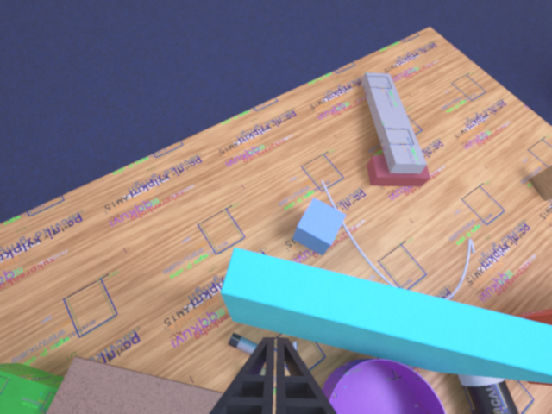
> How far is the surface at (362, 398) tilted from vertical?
About 90°
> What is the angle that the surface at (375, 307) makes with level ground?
About 0°
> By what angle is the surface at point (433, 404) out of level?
About 89°
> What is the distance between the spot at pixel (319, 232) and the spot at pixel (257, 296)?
About 19.2 cm
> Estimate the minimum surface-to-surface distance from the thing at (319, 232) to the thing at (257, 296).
About 7.4 cm
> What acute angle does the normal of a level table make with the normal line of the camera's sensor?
About 26°
